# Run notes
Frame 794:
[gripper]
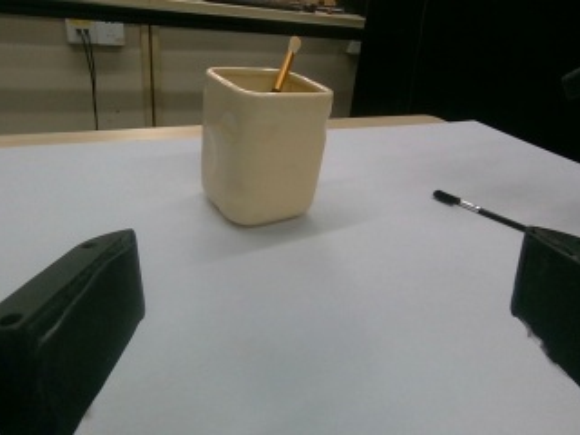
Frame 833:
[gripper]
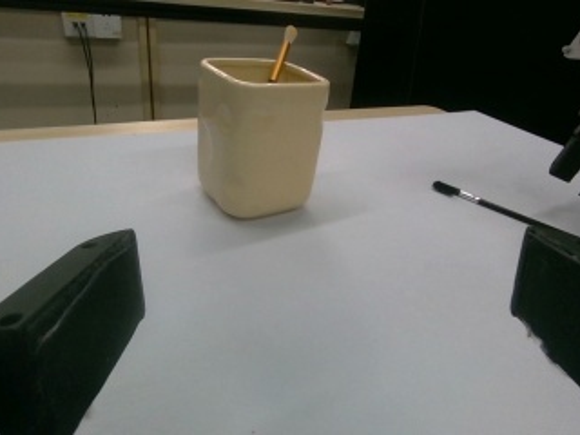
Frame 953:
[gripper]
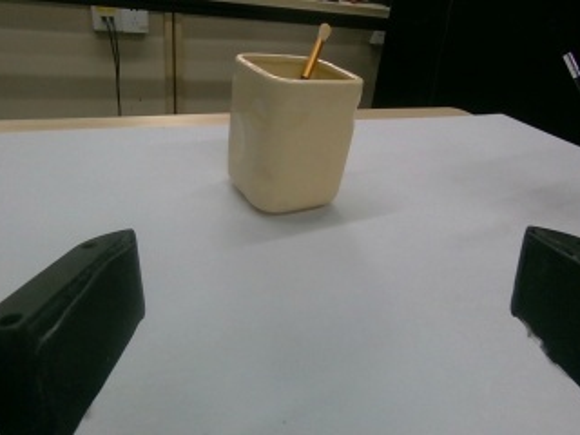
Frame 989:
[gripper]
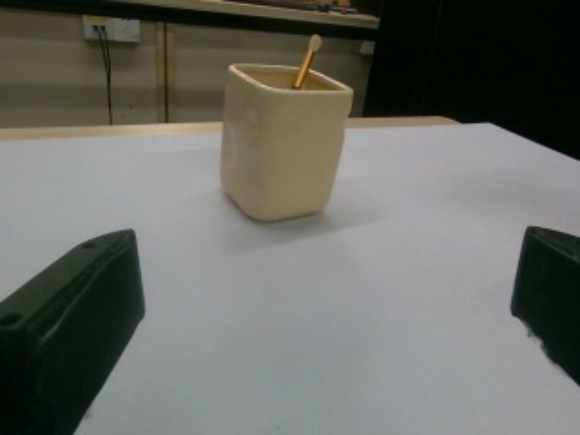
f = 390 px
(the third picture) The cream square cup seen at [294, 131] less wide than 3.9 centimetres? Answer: no
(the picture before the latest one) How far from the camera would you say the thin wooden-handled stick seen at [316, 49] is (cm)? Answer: 33.2
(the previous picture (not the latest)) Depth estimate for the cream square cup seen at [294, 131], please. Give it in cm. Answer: 27.9
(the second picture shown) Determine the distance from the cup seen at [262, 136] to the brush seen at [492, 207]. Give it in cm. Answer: 25.5
